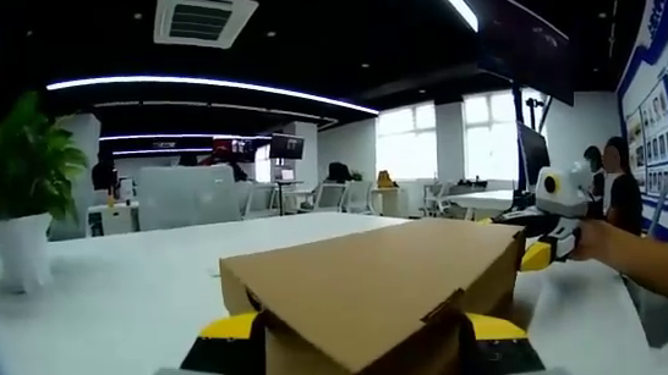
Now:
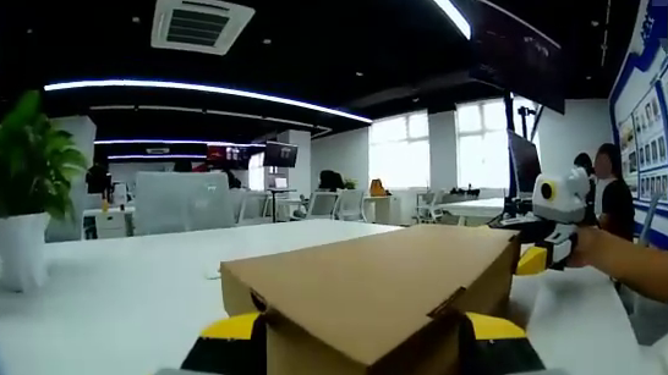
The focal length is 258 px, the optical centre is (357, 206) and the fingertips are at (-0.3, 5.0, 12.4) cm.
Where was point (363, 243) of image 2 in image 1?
[365, 239]
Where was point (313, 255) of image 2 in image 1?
[313, 252]
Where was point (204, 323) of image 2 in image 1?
[204, 322]
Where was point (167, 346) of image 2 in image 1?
[169, 344]
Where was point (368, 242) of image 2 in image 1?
[370, 237]
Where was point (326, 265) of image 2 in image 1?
[325, 262]
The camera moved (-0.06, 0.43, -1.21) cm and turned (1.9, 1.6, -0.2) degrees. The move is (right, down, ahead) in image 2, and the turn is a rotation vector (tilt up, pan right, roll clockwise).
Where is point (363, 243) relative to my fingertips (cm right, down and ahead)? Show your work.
Match in image 1: (365, 239)
Lens distortion: small
With the camera's turn undone = (365, 239) rotated by (-1.9, -1.6, 0.2) degrees = (358, 248)
Parallax in x = 358 − 363 = -5 px, too small to triangulate
Depth by eye ≈ 22.8 cm
Right of the camera = (x − centre x) × depth / focal length = (363 − 357) × 22.8 / 258 = 0.5 cm
Down from the camera = (y − centre y) × depth / focal length = (243 − 206) × 22.8 / 258 = 3.3 cm
Offset = (right, down, depth) − fingertips = (0.5, 3.3, 22.8) − (-0.3, 5.0, 12.4) = (0.8, -1.7, 10.4) cm
Would the fingertips close on that exact spot? no
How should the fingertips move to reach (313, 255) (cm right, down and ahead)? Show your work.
Match in image 1: (313, 252)
Lens distortion: small
With the camera's turn undone = (313, 252) rotated by (-1.9, -1.6, 0.2) degrees = (305, 261)
Parallax in x = 305 − 313 = -8 px, too small to triangulate
Depth by eye ≈ 18.9 cm
Right of the camera = (x − centre x) × depth / focal length = (313 − 357) × 18.9 / 258 = -3.2 cm
Down from the camera = (y − centre y) × depth / focal length = (255 − 206) × 18.9 / 258 = 3.6 cm
Offset = (right, down, depth) − fingertips = (-3.2, 3.6, 18.9) − (-0.3, 5.0, 12.4) = (-2.9, -1.4, 6.5) cm
Would the fingertips close on that exact spot? no
